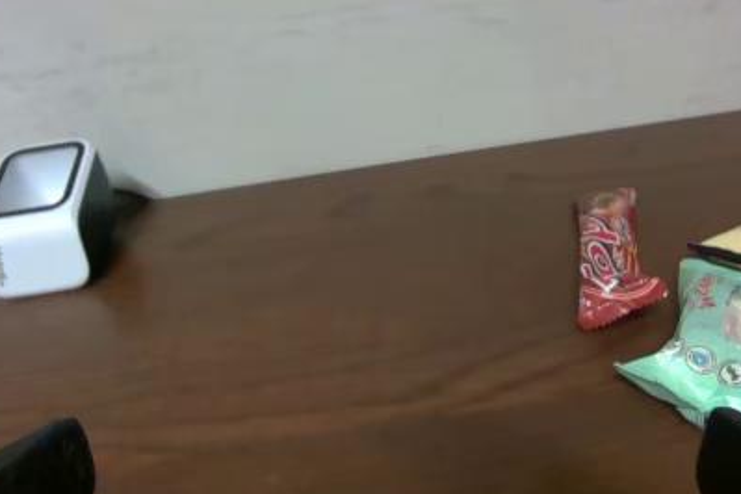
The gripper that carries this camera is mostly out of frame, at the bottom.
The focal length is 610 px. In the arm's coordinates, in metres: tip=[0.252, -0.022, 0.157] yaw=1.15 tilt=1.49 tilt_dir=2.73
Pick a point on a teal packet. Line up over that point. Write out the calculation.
Teal packet: at (738, 353)
Where the gripper would land: below the image
Error right in the image ≈ 0.153 m
Error up in the image ≈ 0.167 m
Image right, in the arm's axes = (cos(yaw), sin(yaw)) = (cos(1.15), sin(1.15)) = (0.408, 0.913)
Image up, in the arm's axes = (-sin(yaw), cos(yaw)) = (-0.913, 0.408)
Move = error right × image right + error up × image up = 0.153 × (0.408, 0.913) + 0.167 × (-0.913, 0.408) = (-0.090, 0.208) m
Goal = tip + move = (0.252, -0.022) + (-0.090, 0.208) = (0.162, 0.186) m
Distance to move = √((-0.090)² + 0.208²) = 0.227 m
Lined up already (within 0.02 m)? 0.227 ≥ 0.02, so no
